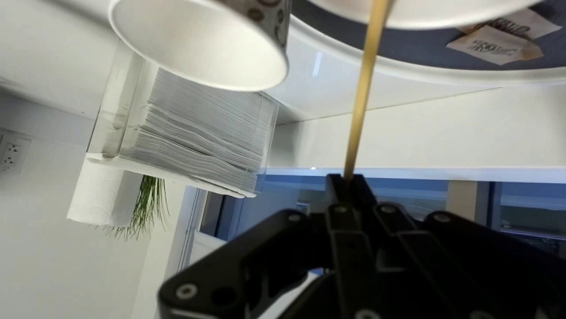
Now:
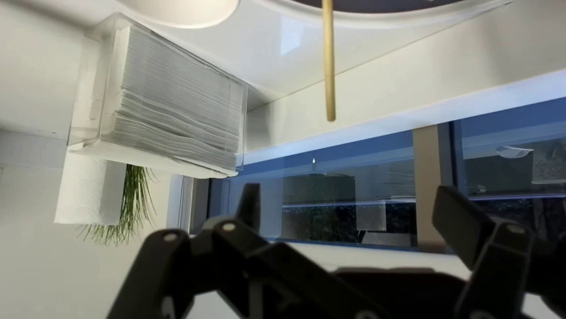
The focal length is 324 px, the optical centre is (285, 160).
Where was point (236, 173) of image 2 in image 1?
[254, 195]
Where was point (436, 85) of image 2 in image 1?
[484, 146]
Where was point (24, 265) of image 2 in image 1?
[38, 236]
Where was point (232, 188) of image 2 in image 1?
hidden
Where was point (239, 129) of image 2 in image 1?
[264, 149]
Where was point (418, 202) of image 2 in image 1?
hidden
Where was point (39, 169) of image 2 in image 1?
[64, 146]
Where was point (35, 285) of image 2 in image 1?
[45, 257]
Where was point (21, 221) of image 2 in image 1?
[41, 193]
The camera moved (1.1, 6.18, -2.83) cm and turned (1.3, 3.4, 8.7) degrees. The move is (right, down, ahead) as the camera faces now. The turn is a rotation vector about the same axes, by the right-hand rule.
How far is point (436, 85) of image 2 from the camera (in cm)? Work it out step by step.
Match in image 1: (484, 146)
Lens distortion: small
Without the rotation = (484, 146) rotated by (-1.3, -3.4, -8.7) degrees = (455, 126)
Parallax in y = 126 - 85 = 41 px
Pixels from centre = 126 - 160 = -34 px
Depth = (focal length * move down - pixels from centre * move ahead) / parallax = (324 * 6.18 - (-34) * (-2.83)) / 41 = (2002.32 - 96.22) / 41 = 1906.1 / 41 = 46.5 cm
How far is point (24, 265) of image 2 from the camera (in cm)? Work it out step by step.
Match in image 1: (38, 236)
Lens distortion: small
Without the rotation = (38, 236) rotated by (-1.3, -3.4, -8.7) degrees = (20, 288)
Parallax in y = 288 - 265 = 23 px
Pixels from centre = 288 - 160 = 128 px
Depth = (focal length * move down - pixels from centre * move ahead) / parallax = (324 * 6.18 - 128 * (-2.83)) / 23 = (2002.32 - (-362.24)) / 23 = 2364.56 / 23 = 102.8 cm
